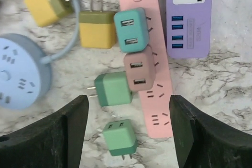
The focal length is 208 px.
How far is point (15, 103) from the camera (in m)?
0.301
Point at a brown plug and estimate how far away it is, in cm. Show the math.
Pixel: (139, 71)
Edge pixels: (137, 52), (146, 90)
Size in the image = sqrt((146 - 137)**2 + (90 - 52)**2) = 39 px
True size ~ 4.1 cm
Distance from the camera = focal length * true size / size in the image = 208 * 4.1 / 39 = 21.9 cm
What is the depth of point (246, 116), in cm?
29.0
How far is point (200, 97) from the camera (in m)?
0.290
